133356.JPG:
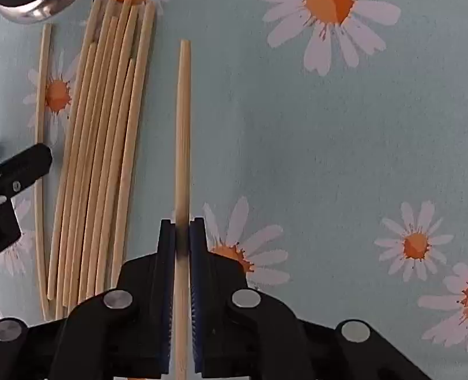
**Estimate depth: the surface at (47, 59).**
~17.9cm

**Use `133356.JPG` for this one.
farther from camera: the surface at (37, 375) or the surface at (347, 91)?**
The surface at (347, 91)

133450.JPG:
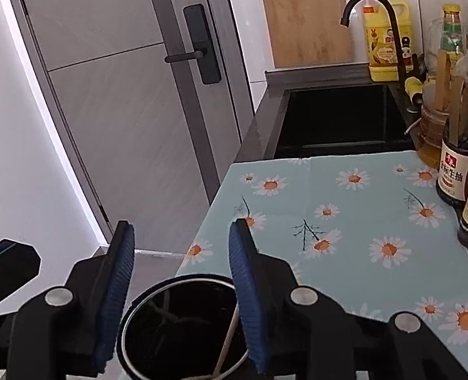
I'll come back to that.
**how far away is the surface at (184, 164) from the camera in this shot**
~145.5cm

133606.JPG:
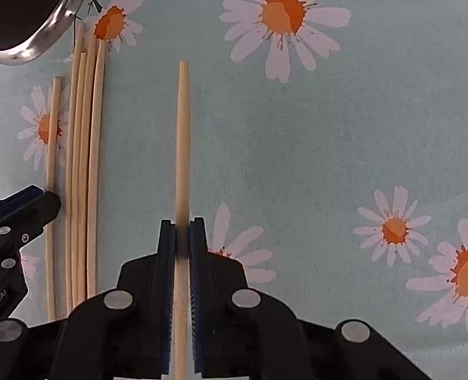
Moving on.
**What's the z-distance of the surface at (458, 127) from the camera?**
~14.2cm

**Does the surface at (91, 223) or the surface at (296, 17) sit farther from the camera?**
The surface at (91, 223)

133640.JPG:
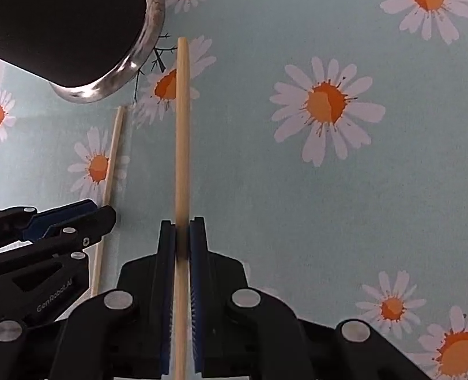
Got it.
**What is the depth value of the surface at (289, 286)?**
~18.7cm

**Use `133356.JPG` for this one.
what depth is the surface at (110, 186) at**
~17.7cm

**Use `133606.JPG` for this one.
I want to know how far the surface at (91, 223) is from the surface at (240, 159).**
~9.4cm

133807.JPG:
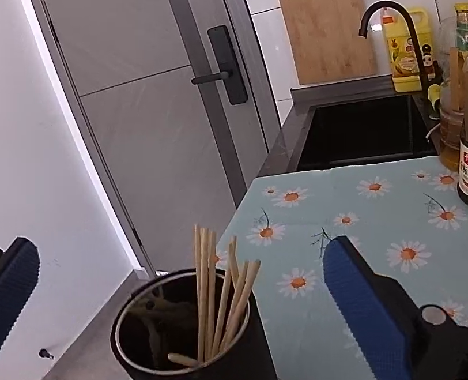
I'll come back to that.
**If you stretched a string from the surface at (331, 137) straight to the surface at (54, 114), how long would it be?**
~121.4cm

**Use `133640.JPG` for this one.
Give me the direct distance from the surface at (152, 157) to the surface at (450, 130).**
~17.9cm

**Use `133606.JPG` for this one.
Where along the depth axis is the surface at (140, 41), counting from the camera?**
~17.6cm

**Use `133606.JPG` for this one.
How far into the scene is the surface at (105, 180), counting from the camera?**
~19.0cm

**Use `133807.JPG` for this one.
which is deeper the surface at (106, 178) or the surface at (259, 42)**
The surface at (106, 178)

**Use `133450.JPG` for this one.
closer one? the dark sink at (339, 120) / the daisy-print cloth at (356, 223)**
The daisy-print cloth

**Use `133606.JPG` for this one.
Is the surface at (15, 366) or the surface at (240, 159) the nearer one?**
The surface at (15, 366)

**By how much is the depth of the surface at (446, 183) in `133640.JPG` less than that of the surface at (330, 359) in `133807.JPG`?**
17.8cm

